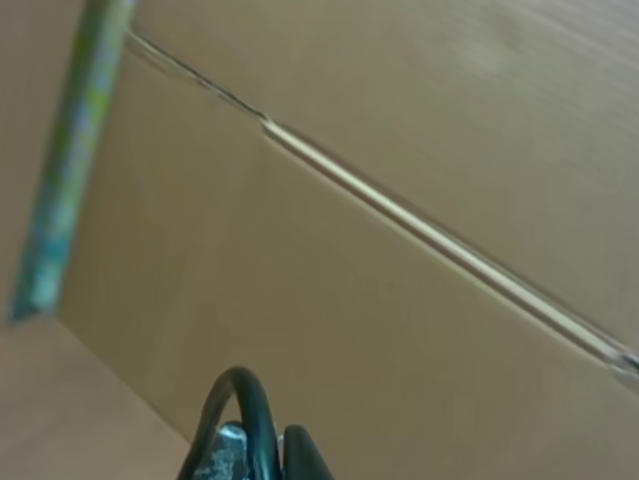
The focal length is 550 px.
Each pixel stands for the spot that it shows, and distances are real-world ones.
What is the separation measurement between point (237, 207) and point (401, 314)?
0.205 meters

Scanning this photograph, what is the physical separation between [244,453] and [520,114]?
406mm

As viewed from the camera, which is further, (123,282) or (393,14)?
(123,282)

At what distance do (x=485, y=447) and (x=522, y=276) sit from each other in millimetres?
171

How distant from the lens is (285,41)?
0.504 metres

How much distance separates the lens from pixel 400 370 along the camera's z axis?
532mm

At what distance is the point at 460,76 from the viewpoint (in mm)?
441

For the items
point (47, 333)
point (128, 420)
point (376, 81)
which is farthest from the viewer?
point (47, 333)

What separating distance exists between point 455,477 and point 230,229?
338mm

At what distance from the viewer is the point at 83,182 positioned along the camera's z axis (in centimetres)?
68.9

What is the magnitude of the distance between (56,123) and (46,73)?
72 millimetres

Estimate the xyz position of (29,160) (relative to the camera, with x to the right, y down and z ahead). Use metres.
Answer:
(-0.338, -0.093, 0.608)

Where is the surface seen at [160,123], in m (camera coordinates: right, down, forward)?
(-0.179, -0.131, 0.600)

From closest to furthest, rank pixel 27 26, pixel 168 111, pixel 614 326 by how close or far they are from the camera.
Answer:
pixel 614 326, pixel 27 26, pixel 168 111

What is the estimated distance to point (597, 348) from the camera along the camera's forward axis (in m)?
0.440

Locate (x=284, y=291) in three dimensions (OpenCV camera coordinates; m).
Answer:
(-0.038, 0.054, 0.576)

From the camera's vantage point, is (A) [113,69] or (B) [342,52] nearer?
(B) [342,52]

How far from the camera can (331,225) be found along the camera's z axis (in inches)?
20.83

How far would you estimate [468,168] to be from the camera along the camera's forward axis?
1.491ft

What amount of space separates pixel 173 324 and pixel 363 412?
0.263 meters

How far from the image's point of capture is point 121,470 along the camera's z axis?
2.059ft

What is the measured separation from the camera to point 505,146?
43.8 centimetres
